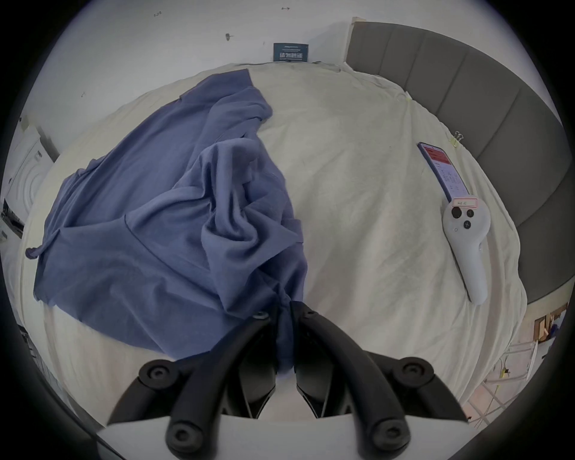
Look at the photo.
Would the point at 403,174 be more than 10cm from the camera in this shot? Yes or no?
yes
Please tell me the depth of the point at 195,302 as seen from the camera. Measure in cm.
10.7cm
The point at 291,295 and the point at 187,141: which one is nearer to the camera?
the point at 291,295
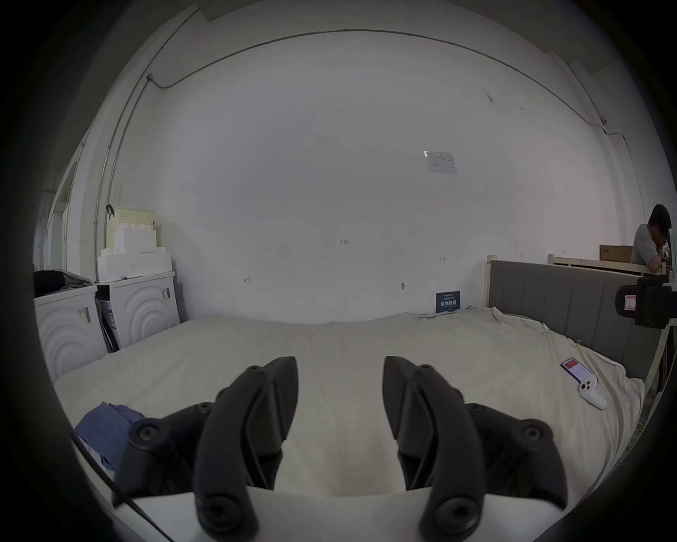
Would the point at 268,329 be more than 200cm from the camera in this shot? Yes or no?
no
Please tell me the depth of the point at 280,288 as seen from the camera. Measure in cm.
119.9cm
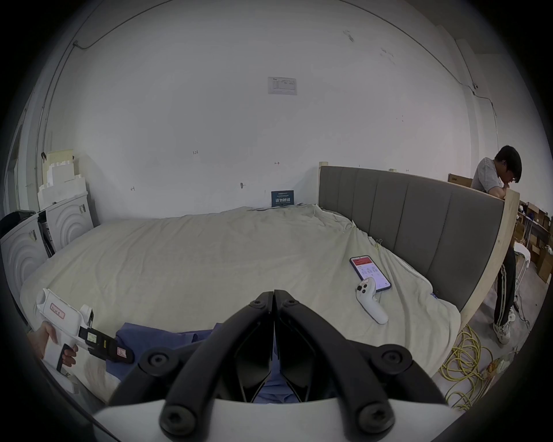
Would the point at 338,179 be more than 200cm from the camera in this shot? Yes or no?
no
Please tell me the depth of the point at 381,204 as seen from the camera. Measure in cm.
54.1cm
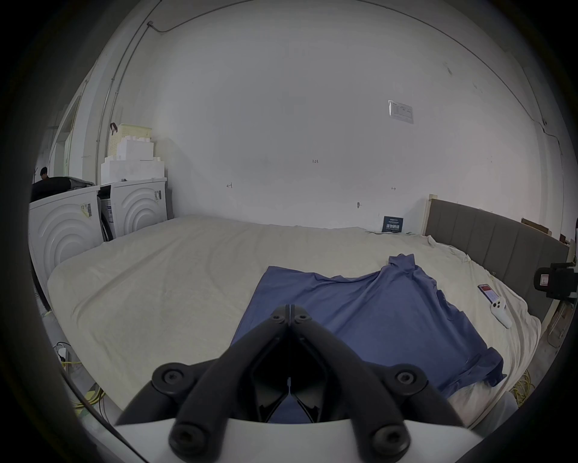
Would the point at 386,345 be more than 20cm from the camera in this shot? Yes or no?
yes
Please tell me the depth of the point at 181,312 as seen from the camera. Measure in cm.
32.5cm
